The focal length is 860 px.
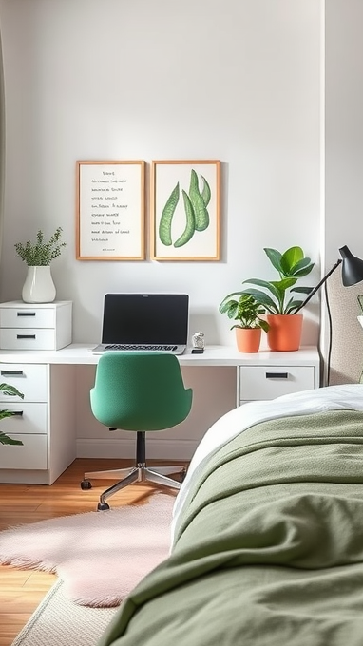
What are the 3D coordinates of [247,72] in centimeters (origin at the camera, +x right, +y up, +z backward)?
(38, 142, -479)

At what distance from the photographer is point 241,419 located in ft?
9.82

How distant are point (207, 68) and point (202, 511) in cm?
333

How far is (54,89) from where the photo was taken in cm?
486

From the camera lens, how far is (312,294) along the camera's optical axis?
4.29 meters

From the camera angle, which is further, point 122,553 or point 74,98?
point 74,98

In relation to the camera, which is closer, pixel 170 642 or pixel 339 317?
pixel 170 642

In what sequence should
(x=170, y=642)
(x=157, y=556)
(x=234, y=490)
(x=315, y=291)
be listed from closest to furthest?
(x=170, y=642), (x=234, y=490), (x=157, y=556), (x=315, y=291)

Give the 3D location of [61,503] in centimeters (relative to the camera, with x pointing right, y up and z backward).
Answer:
(-57, -85, -410)

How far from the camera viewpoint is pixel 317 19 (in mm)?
4753

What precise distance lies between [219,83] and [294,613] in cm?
385

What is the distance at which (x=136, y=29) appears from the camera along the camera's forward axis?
4811 mm

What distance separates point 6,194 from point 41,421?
1406mm

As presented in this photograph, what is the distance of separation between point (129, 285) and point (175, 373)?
121cm

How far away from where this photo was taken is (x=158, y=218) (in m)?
4.88

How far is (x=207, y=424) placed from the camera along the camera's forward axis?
500 cm

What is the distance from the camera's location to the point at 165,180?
15.9 feet

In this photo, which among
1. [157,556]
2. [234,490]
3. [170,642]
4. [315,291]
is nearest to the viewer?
[170,642]

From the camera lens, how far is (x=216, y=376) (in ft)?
16.3

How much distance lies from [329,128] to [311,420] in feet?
7.33

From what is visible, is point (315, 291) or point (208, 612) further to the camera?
point (315, 291)

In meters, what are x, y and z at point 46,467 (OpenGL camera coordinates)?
(-0.68, -0.73, -4.36)

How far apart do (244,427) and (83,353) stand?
1753 millimetres
